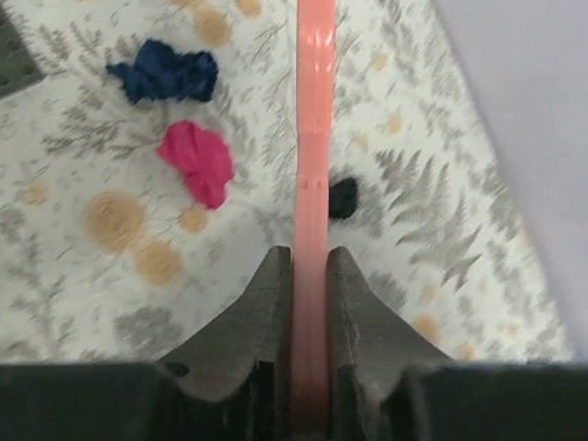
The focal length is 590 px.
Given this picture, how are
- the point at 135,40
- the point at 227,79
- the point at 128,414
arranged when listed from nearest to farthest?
1. the point at 128,414
2. the point at 135,40
3. the point at 227,79

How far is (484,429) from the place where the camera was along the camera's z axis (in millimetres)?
32

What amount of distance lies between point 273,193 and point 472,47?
257mm

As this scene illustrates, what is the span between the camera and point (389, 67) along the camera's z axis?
0.526 meters

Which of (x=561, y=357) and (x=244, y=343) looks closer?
(x=244, y=343)

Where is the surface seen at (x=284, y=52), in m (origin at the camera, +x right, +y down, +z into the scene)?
(-0.008, -0.135, 0.469)

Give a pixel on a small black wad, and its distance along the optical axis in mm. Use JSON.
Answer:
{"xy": [344, 198], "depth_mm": 470}

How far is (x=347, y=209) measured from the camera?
47.2 centimetres

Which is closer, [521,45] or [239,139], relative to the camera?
[239,139]

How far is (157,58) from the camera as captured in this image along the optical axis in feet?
1.321

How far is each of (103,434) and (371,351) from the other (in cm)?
5.5

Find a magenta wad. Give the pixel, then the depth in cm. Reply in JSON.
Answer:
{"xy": [197, 159], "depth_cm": 40.0}

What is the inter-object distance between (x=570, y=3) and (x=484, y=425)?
0.513 meters

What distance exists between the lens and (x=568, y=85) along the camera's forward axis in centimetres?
50.0

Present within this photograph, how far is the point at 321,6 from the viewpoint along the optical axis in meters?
0.120

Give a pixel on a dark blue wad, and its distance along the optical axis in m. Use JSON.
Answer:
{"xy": [165, 73], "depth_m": 0.403}

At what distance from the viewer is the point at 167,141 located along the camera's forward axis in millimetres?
395

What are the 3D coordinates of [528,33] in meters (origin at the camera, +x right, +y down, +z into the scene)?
(0.207, -0.165, 0.503)

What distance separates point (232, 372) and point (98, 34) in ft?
1.213

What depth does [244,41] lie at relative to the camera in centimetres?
45.0
